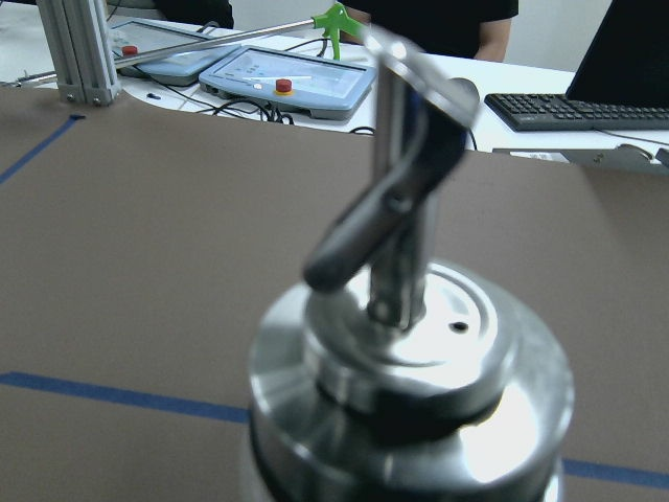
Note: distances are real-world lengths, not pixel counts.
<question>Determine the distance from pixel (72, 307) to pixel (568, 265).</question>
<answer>Around 41.8 centimetres.</answer>
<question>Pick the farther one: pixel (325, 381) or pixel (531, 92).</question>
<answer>Pixel (531, 92) sits farther back.</answer>
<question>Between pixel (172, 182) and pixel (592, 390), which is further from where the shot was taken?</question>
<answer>Pixel (172, 182) lies farther out.</answer>
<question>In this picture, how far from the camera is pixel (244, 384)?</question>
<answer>Around 31.8 centimetres.</answer>
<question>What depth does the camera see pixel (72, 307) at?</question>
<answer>Around 35.4 centimetres.</answer>
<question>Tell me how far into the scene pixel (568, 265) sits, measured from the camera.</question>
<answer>Looks like 44.5 centimetres.</answer>
